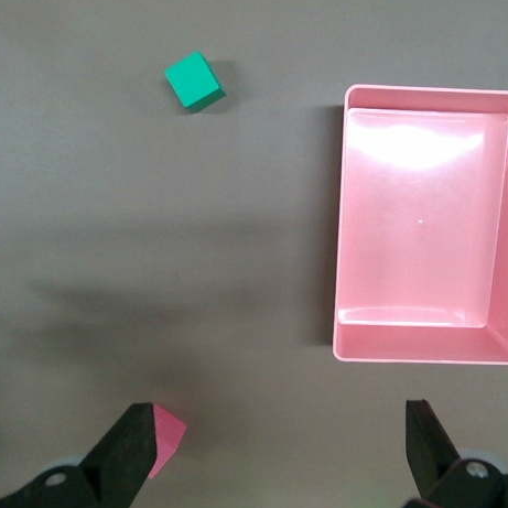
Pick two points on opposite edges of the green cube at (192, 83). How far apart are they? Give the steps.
True size ~ 5.2 cm
Opposite edges: (175, 94), (213, 71)
Size in pixels = sqrt((213 - 175)**2 + (94 - 71)**2) = 44 px
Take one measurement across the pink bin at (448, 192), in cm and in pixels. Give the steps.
True size ~ 32.6 cm
Opposite edges: (440, 362), (454, 89)
Size in pixels = sqrt((454 - 440)**2 + (362 - 89)**2) = 273 px
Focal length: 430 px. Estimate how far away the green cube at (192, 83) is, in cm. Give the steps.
Depth = focal length * true size / size in pixels = 430 * 5.2 / 44 = 50.8 cm
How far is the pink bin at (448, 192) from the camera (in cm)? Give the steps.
Depth = focal length * true size / size in pixels = 430 * 32.6 / 273 = 51.3 cm
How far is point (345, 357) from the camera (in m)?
0.527
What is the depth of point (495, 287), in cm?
59.9
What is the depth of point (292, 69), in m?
0.546
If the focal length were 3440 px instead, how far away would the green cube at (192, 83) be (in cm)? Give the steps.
Depth = focal length * true size / size in pixels = 3440 * 5.2 / 44 = 406.5 cm
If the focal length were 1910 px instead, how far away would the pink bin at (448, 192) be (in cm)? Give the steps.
Depth = focal length * true size / size in pixels = 1910 * 32.6 / 273 = 228.1 cm
